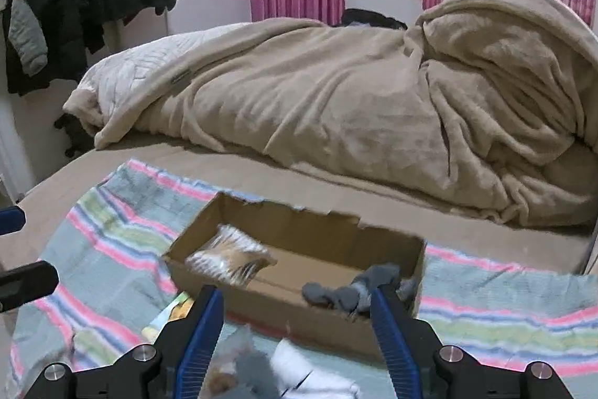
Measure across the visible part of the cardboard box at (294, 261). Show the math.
Physical size ≈ 14.3 cm
Opposite edges: (274, 335), (309, 210)
Apparent size = √((309 − 274)² + (335 − 210)²) = 130 px
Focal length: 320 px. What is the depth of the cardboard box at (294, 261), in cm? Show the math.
Distance = focal length × physical size / apparent size = 320 × 14.3 / 130 = 35.2 cm
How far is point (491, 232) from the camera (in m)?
0.465
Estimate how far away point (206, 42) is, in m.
0.660
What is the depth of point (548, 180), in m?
0.434
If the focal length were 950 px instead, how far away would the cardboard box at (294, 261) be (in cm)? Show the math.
Distance = focal length × physical size / apparent size = 950 × 14.3 / 130 = 104.5 cm
